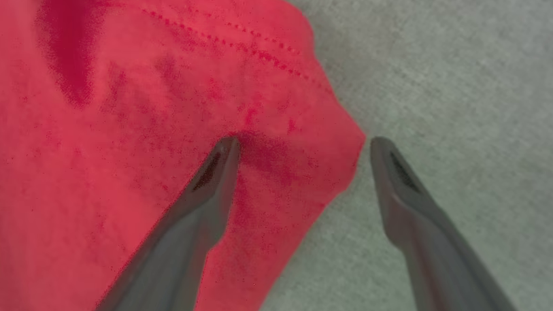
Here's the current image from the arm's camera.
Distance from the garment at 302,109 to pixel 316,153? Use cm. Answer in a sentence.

The Euclidean distance from pixel 316,153 to the garment at 302,109 measures 1.6 centimetres.

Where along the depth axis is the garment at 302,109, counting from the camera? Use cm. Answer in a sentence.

In this image, the depth of the garment at 302,109 is roughly 11.0 centimetres.

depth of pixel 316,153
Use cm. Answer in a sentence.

Pixel 316,153 sits 11.3 centimetres from the camera.

